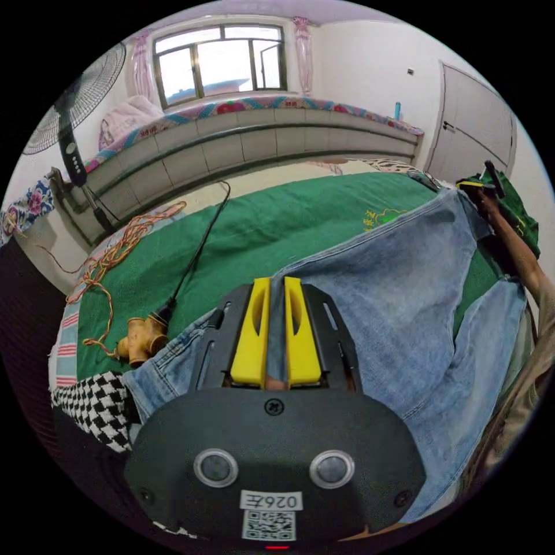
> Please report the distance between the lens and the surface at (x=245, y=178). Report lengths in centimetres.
63.8 cm
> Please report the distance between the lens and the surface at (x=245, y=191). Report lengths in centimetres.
56.0 cm
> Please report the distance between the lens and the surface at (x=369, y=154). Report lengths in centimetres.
140.4 cm
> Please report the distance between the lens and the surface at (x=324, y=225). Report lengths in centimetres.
43.8 cm
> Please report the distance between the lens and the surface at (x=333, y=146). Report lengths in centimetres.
119.2 cm
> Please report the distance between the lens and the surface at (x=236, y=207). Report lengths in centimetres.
46.8 cm
